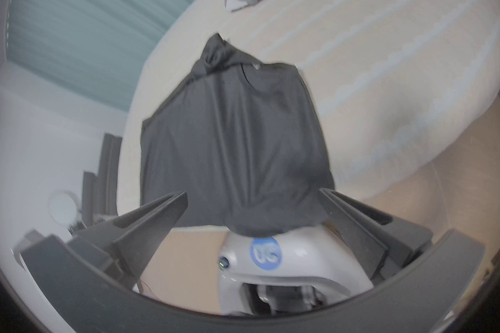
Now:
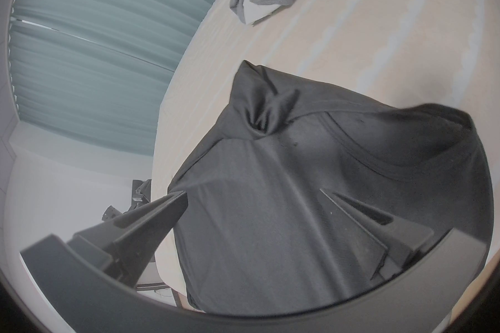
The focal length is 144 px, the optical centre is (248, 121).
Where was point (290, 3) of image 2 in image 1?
[255, 3]
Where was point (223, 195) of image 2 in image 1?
[182, 115]
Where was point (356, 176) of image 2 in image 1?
[242, 95]
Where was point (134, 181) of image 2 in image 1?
[106, 135]
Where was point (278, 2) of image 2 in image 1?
[246, 1]
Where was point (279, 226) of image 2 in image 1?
[205, 123]
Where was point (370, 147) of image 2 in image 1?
[252, 82]
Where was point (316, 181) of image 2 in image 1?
[226, 98]
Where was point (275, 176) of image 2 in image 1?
[210, 97]
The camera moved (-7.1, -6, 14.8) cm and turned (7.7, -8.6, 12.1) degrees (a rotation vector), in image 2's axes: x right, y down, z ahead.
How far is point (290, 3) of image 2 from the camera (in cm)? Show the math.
Same point in image 1: (255, 3)
Lens distortion: too large to triangulate
Depth ≈ 20.9 cm
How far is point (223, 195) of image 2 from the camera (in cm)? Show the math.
Same point in image 1: (182, 115)
Lens distortion: too large to triangulate
Depth ≈ 22.3 cm
